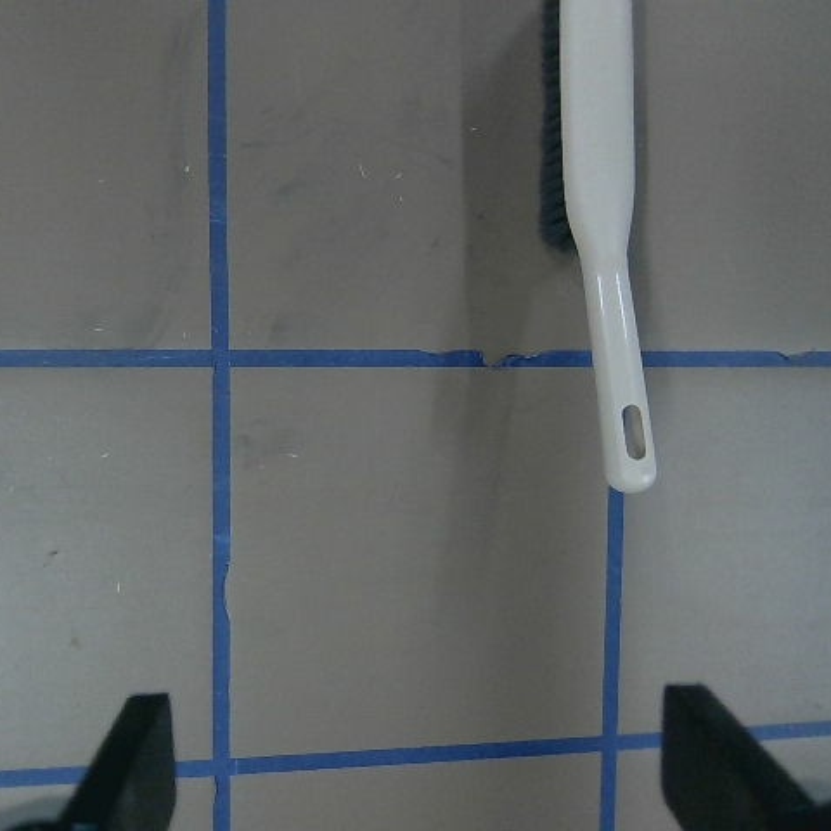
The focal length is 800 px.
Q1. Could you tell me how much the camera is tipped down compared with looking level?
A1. 78°

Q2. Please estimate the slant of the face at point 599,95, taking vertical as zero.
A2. 85°

